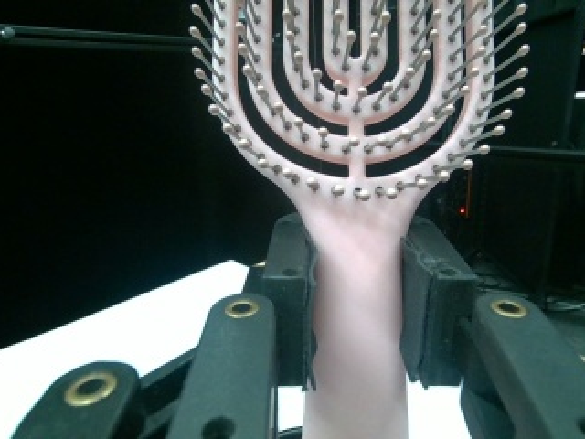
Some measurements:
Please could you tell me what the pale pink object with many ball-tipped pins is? A vented hairbrush
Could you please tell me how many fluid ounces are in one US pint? 16 US fluid ounces
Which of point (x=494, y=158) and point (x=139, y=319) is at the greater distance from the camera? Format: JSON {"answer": "point (x=494, y=158)"}
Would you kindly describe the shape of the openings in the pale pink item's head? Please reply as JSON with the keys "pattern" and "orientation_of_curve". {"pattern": "nested U-shaped slots", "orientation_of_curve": "rounded ends toward the bottom"}
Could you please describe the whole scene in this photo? A pale pink vented hairbrush stands upright with its handle between the two black jaws of a gripper. Behind it are a bright white surface and a dark background with some bars or rails, and a small red light glows on the right.
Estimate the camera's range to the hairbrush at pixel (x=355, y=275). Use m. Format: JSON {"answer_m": 0.090}
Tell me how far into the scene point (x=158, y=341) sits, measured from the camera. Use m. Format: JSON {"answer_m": 0.401}
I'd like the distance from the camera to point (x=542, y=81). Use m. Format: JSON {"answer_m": 1.266}
